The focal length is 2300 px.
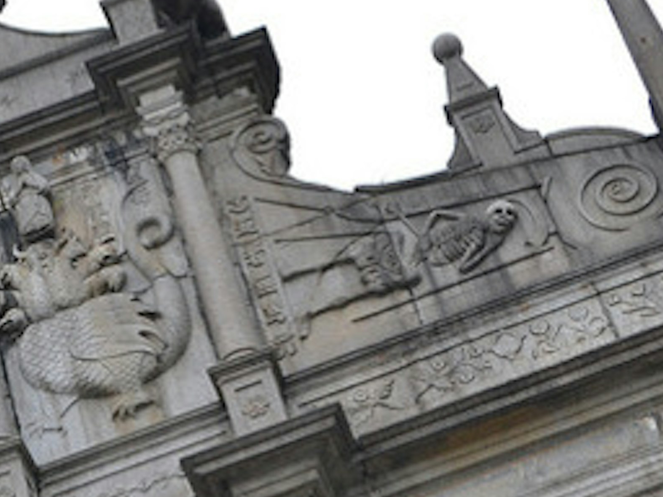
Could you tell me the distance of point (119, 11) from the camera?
43.7ft

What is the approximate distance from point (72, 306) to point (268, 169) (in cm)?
136

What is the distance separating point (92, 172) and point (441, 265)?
7.17 feet

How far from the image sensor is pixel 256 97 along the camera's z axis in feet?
42.9

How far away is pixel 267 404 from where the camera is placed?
37.4ft

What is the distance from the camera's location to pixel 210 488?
11.0 m

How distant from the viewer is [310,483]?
10.9 metres

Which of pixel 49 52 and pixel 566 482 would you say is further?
pixel 49 52

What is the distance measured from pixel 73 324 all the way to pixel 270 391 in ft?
4.33

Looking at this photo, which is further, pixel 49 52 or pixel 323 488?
pixel 49 52

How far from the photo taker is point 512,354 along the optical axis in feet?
37.9

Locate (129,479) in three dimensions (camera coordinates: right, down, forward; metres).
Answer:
(-1.02, 1.16, 11.56)

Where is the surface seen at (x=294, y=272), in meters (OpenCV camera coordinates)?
(-0.19, 0.13, 12.20)

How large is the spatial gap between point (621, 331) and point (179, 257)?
2.45 m

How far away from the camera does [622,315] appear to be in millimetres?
11576

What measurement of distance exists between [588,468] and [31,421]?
2909 millimetres

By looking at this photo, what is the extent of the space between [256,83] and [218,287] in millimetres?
1644

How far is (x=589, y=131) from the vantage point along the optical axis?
12468mm

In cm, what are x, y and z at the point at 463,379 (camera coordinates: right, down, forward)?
(66, 66, 1154)

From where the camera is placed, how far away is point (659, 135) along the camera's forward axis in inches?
483
